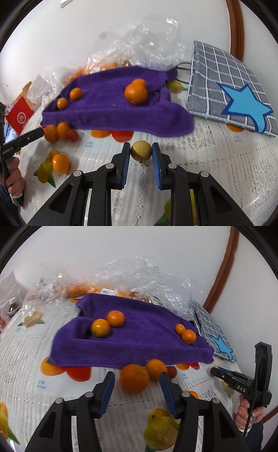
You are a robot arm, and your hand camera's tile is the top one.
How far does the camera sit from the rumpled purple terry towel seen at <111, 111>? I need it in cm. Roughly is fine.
Approximately 16 cm.
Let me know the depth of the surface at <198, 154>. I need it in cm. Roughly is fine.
Looks like 12 cm.
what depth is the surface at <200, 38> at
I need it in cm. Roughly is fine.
Approximately 32 cm.
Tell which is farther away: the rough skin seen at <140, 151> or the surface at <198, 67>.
The more distant is the surface at <198, 67>.
